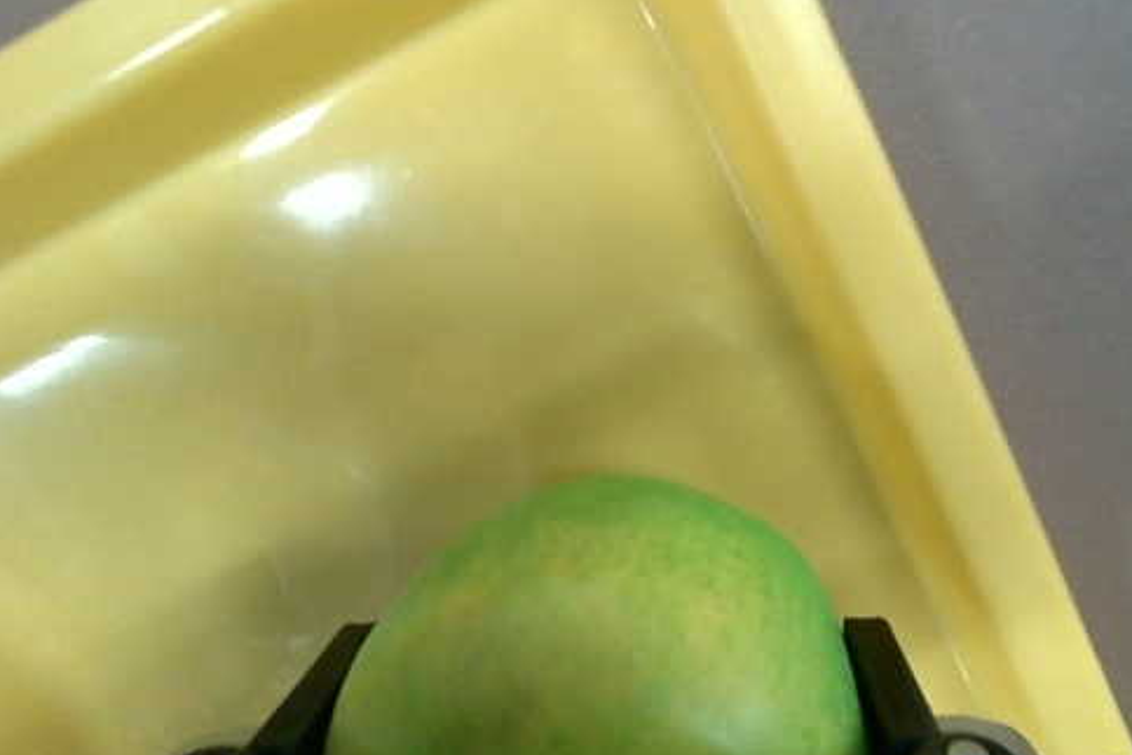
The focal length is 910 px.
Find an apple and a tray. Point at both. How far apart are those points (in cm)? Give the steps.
Apple: at (605, 688), depth ≈ 10.6 cm
Tray: at (460, 184), depth ≈ 17.1 cm
Offset in the image plane ≈ 7.6 cm
Depth offset = 17.1 - 10.6 = 6.5 cm
Distance = sqrt(offset in the image plane^2 + depth offset^2) = sqrt(7.6^2 + 6.5^2) = 10.0 cm
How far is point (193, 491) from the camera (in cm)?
19.3
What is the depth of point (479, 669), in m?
0.109
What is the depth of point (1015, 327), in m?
0.180
